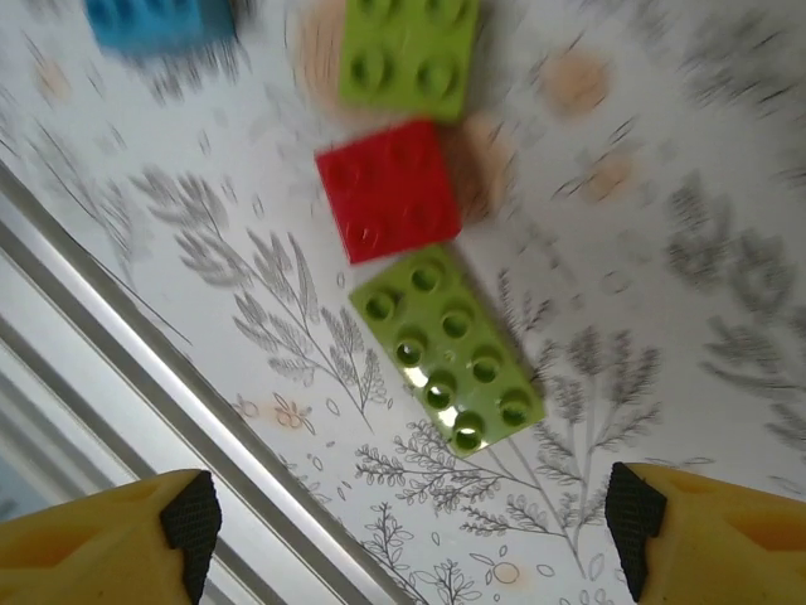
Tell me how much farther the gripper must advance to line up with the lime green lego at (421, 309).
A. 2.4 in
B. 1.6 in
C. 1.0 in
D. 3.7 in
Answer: A
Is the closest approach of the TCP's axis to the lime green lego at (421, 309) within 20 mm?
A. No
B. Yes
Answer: B
